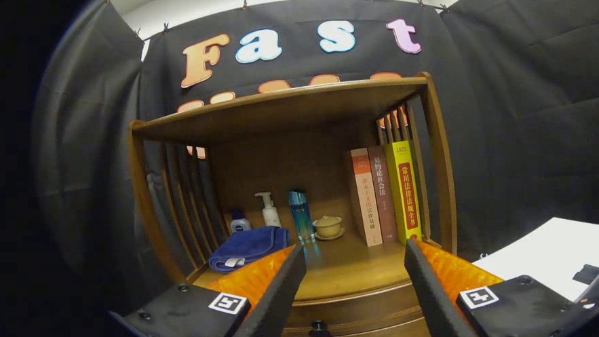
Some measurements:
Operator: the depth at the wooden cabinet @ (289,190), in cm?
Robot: 63.6 cm
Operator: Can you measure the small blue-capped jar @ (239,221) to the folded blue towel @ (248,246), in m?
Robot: 0.170 m
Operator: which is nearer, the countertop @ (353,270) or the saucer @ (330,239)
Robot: the countertop
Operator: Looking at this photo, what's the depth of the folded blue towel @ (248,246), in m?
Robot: 0.498 m
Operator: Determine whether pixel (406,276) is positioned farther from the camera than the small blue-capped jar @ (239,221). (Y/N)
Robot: N
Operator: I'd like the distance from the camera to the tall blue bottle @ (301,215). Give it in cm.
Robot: 63.4 cm
